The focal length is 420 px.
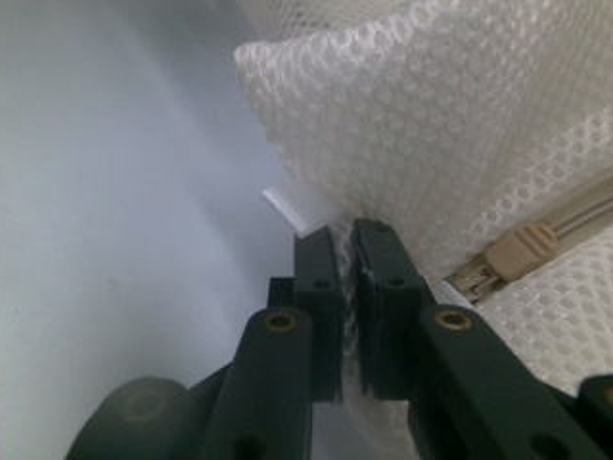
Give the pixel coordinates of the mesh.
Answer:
(454,115)

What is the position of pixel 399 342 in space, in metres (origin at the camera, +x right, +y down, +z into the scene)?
(0.017, 0.021, 0.077)

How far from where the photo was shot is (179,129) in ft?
0.567

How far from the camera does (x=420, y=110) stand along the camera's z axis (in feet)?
0.299

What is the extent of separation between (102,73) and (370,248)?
0.162 meters

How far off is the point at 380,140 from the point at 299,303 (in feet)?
0.137

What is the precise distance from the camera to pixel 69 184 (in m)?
0.157

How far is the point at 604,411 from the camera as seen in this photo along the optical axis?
0.175 feet

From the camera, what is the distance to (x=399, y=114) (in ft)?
0.298

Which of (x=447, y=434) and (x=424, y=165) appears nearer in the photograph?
(x=447, y=434)

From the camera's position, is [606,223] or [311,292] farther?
[606,223]

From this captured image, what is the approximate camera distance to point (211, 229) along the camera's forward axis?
0.152 metres

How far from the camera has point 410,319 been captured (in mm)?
76

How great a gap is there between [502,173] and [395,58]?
0.050 metres

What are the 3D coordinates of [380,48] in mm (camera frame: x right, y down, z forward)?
(15, -37, 85)

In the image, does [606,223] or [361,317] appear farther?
[606,223]

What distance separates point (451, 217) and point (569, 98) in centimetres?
4.7

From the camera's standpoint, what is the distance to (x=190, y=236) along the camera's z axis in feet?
0.493
